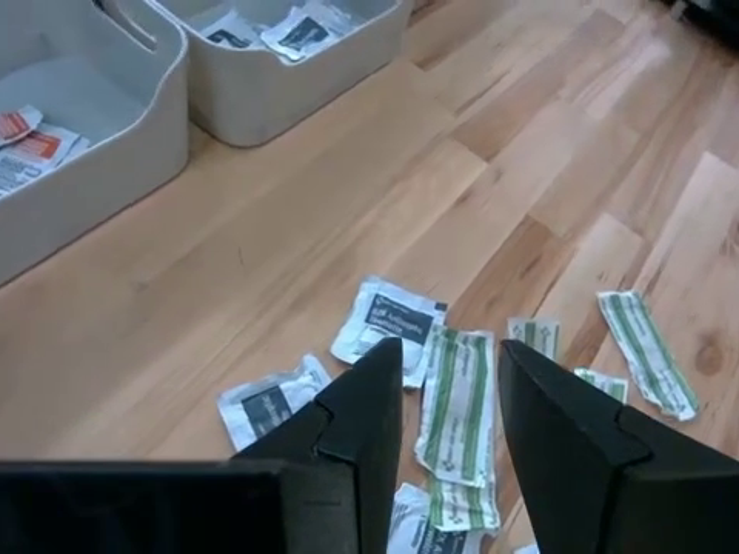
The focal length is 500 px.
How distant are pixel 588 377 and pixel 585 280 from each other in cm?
7.1

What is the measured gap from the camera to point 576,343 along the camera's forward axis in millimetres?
298

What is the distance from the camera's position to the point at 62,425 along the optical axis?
23.2 centimetres

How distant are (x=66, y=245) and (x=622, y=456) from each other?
0.960 ft

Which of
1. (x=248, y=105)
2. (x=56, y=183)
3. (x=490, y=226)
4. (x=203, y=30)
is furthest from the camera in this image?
(x=203, y=30)

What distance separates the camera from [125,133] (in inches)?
9.83

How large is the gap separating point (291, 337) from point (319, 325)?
17 millimetres

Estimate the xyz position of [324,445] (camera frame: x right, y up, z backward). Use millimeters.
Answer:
(-6, -21, -62)

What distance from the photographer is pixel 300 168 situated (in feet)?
1.081

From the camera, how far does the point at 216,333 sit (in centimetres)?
26.5

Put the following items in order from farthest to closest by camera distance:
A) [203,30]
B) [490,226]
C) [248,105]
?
1. [203,30]
2. [490,226]
3. [248,105]

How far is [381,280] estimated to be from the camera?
29.6 centimetres

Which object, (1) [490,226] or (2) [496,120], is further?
(2) [496,120]

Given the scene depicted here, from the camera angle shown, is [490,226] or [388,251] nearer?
[388,251]

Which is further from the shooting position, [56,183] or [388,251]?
[388,251]

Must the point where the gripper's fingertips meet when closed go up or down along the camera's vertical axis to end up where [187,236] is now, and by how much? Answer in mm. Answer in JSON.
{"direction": "up", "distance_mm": 43}

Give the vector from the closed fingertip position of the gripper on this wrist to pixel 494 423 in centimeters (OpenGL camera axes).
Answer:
(5.0, -5.9, -15.5)

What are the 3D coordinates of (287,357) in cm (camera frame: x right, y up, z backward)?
(-4.3, -4.2, -26.5)

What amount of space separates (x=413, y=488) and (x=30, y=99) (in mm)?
321

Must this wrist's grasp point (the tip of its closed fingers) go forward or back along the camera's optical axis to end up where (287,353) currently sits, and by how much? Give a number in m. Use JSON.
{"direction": "forward", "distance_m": 0.157}

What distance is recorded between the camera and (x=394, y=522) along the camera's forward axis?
23.1cm

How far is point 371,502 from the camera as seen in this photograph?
0.241 feet

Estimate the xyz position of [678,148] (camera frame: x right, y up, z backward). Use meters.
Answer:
(0.267, 0.112, -0.412)

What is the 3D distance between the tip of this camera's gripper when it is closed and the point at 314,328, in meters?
0.174

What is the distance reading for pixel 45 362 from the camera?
0.244 m

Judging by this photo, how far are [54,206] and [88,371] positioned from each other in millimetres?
80

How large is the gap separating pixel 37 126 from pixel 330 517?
0.331 meters
